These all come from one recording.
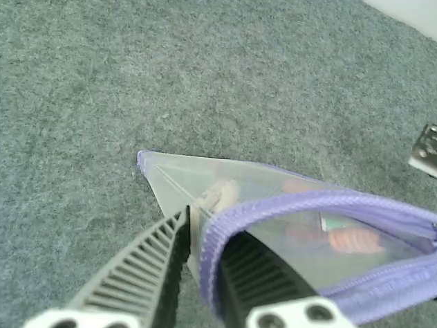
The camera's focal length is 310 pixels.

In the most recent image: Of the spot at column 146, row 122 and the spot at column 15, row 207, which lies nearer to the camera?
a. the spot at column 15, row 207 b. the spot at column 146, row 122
a.

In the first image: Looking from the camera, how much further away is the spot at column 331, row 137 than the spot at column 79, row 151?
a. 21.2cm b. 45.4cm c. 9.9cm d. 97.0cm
c.

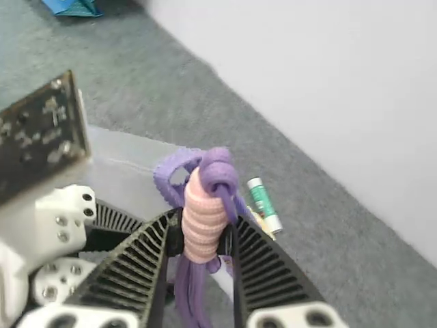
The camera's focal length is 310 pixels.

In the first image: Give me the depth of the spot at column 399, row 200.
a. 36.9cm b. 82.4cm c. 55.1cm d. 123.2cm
a.

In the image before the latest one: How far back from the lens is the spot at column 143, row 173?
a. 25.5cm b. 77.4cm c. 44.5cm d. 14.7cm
a.

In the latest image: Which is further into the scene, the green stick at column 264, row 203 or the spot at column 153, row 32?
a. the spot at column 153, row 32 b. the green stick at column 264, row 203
a.

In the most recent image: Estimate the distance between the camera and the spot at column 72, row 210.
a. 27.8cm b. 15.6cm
b.

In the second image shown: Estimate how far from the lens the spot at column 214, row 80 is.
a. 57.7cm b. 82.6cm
a.

